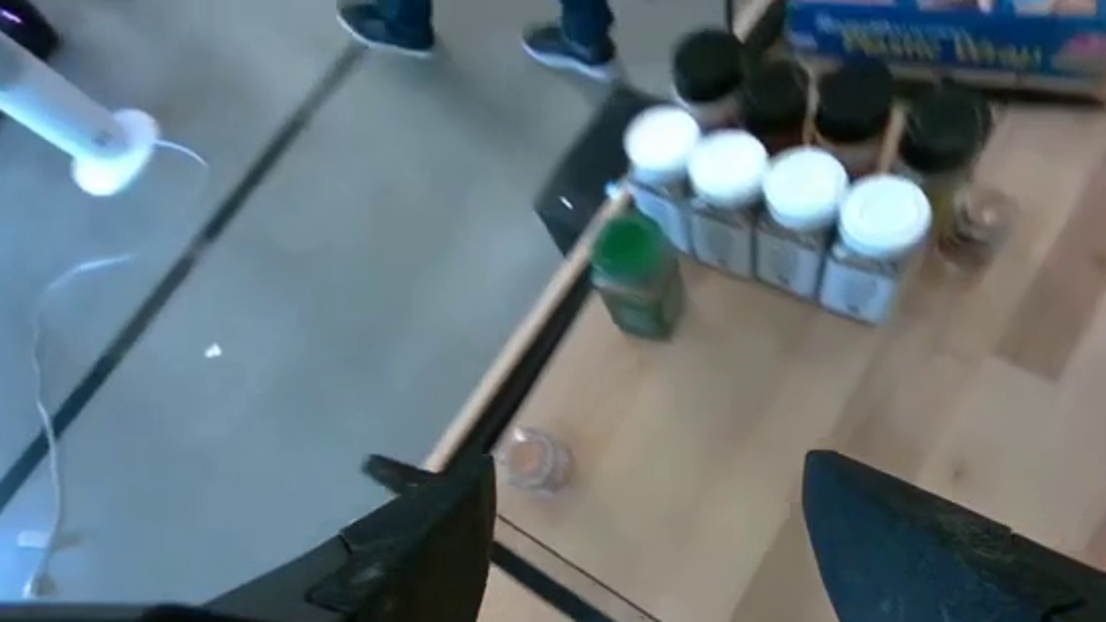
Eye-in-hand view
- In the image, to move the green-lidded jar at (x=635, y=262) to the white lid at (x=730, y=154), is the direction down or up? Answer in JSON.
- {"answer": "up"}
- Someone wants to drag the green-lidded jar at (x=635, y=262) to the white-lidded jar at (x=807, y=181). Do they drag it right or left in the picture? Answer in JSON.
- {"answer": "right"}
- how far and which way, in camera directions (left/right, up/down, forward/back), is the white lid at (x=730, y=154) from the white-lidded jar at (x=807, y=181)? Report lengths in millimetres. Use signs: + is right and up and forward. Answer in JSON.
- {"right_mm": -39, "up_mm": 20, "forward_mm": 17}
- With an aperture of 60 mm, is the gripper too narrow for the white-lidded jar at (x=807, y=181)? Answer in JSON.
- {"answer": false}
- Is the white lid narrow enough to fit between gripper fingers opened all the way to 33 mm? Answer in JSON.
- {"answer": false}
